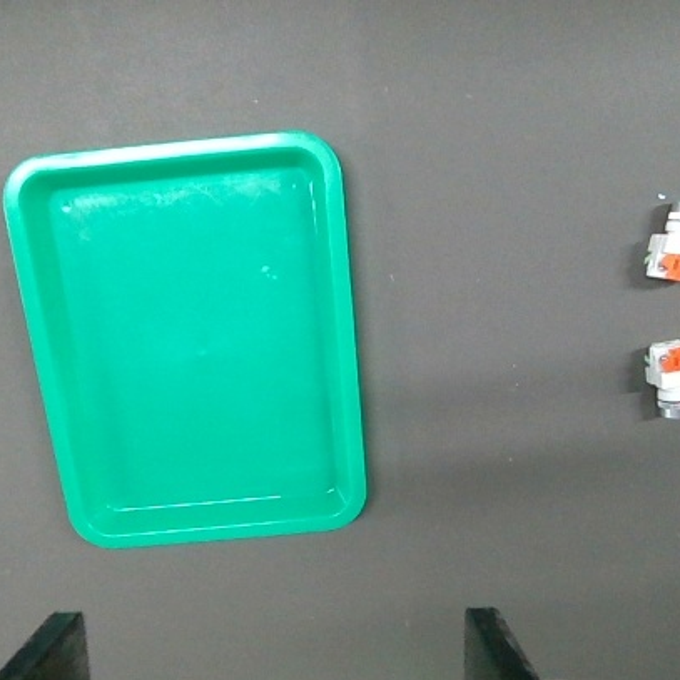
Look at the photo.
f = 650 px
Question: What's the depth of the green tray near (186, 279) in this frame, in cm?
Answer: 54 cm

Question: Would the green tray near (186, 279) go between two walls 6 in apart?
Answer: No

